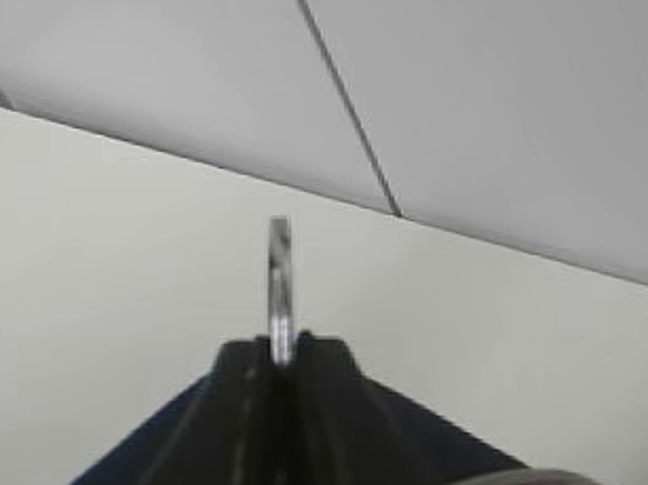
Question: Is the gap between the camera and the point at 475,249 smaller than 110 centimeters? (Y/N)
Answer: Y

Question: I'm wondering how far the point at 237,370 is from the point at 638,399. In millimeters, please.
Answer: 306 millimeters

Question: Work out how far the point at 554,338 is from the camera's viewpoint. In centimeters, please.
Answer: 41.6 centimeters

